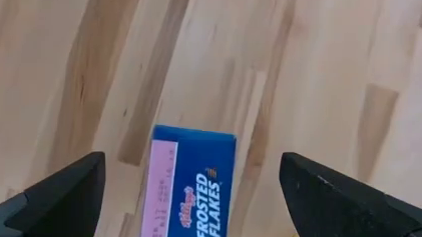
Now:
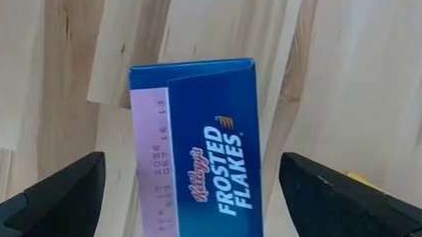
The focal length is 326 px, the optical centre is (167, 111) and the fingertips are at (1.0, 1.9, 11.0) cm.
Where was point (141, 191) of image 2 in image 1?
[145, 212]
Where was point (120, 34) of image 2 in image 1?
[124, 101]
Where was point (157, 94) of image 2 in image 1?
[170, 145]
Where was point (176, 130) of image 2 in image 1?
[178, 172]
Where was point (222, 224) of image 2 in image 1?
out of view
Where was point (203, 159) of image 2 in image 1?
[193, 196]
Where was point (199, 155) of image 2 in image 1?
[190, 192]
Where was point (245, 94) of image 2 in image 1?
[227, 156]
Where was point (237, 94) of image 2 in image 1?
[221, 155]
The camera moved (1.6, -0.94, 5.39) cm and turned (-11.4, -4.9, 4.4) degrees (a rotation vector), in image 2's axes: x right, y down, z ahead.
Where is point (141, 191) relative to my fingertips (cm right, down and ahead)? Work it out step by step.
Match in image 1: (145, 212)
Lens distortion: small
With the camera's turn undone = (145, 212) rotated by (11.4, 4.9, -4.4) degrees = (178, 144)
Disparity in y = 144 - 191 = -47 px
Pixels from centre = 144 - 111 = 33 px
Depth = (focal length · move down - pixels from centre · move ahead) / disparity = (326 · (-0.94) - 33 · 5.39) / (-47) = (-306.44 - 177.87) / (-47) = -484.31 / (-47) = 10.3 cm
Right of the camera = (x - centre x) · depth / focal length = (141 - 167) · 10.3 / 326 = -0.8 cm
Down from the camera = (y - centre y) · depth / focal length = (191 - 111) · 10.3 / 326 = 2.5 cm
From the fingertips = (right, down, depth) - fingertips = (-0.8, 2.5, 10.3) - (1.0, 1.9, 11.0) = (-1.8, 0.6, -0.7) cm
Between the fingers? yes
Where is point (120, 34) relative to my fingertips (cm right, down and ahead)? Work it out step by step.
Match in image 1: (124, 101)
Lens distortion: small
With the camera's turn undone = (124, 101) rotated by (11.4, 4.9, -4.4) degrees = (148, 38)
Disparity in x = 148 - 120 = 28 px
Pixels from centre = 148 - 167 = -19 px
Depth = (focal length · move right - pixels from centre · move ahead) / disparity = (326 · 1.6 - (-19) · 5.39) / 28 = (521.6 - (-102.41)) / 28 = 624.01 / 28 = 22.3 cm
Right of the camera = (x - centre x) · depth / focal length = (120 - 167) · 22.3 / 326 = -3.2 cm
Down from the camera = (y - centre y) · depth / focal length = (34 - 111) · 22.3 / 326 = -5.3 cm
From the fingertips = (right, down, depth) - fingertips = (-3.2, -5.3, 22.3) - (1.0, 1.9, 11.0) = (-4.2, -7.2, 11.3) cm
Between the fingers? no
